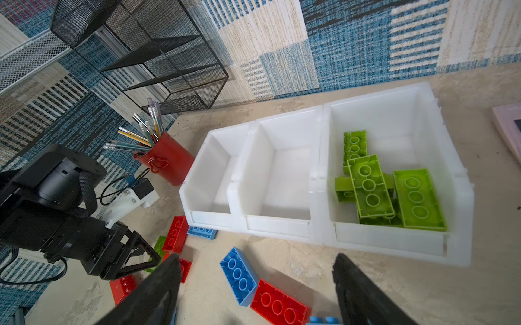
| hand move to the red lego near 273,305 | 2.1 centimeters right; 14.9 centimeters down; 5.7 centimeters forward |
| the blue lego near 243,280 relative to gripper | 1.7 centimeters left; 15.9 centimeters down; 9.1 centimeters forward |
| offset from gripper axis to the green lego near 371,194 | 12.9 centimeters right; 3.5 centimeters down |
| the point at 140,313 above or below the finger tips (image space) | below |
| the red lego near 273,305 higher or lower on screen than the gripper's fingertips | lower |
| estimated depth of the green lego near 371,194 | 20.2 centimeters |
